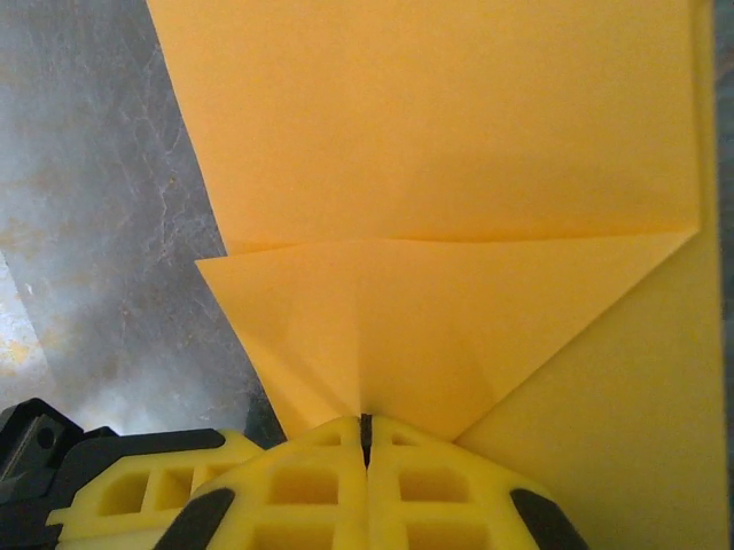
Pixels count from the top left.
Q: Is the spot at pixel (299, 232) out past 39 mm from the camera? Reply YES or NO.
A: YES.
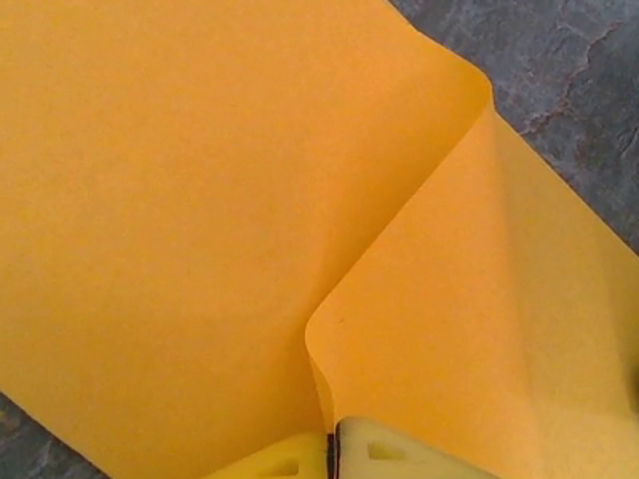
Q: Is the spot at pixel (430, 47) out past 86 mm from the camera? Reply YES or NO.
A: YES.
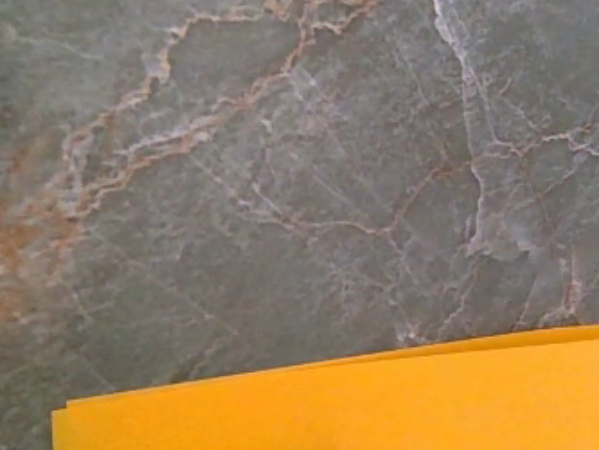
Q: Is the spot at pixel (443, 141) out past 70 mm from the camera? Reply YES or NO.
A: YES.
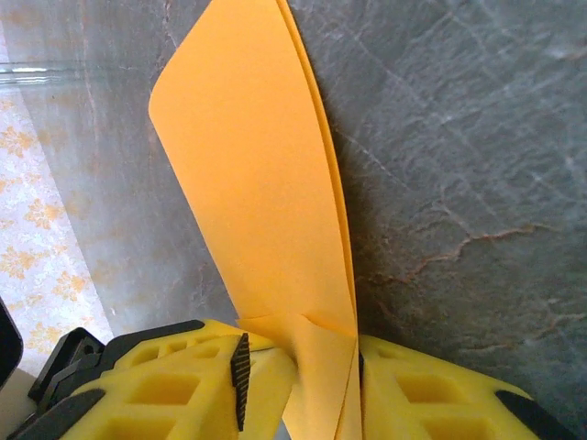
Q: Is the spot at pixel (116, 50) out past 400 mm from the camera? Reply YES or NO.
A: NO.
